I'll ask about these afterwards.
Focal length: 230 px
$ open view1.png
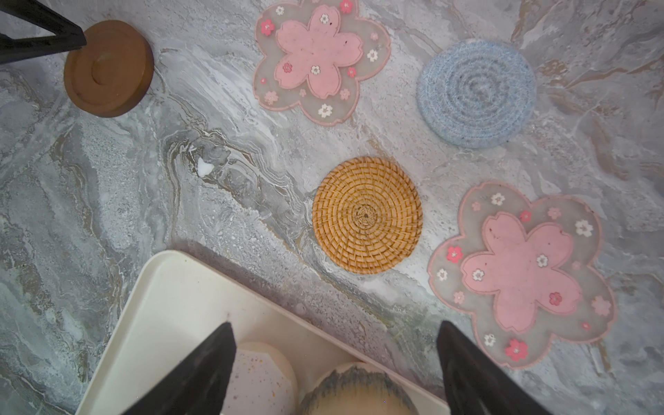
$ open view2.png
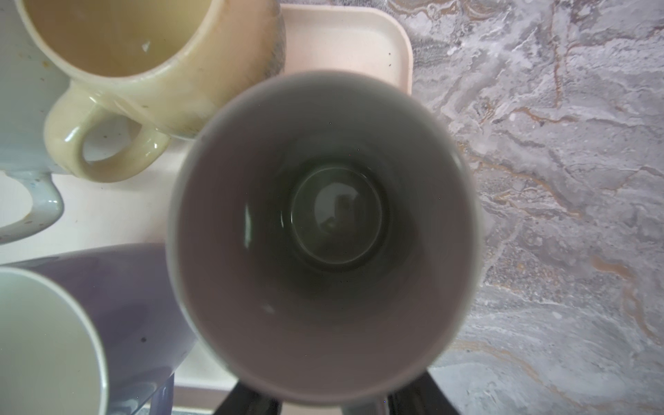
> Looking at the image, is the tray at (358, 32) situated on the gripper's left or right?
right
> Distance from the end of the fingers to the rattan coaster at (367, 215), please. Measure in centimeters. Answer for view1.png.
14.7
